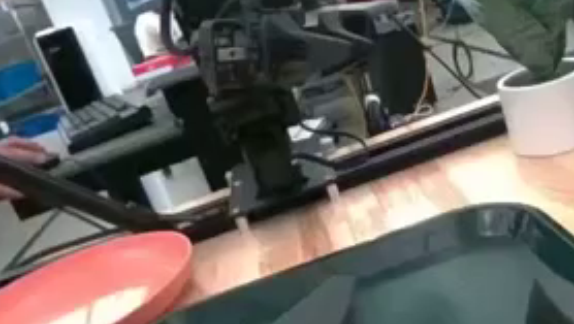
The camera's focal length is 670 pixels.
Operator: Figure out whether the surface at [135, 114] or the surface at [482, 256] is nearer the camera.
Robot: surface at [482, 256]
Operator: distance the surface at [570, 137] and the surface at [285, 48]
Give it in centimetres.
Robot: 30.3
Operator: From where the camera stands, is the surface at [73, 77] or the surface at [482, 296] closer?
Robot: surface at [482, 296]
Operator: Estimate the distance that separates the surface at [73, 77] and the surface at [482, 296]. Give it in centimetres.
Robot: 192.3
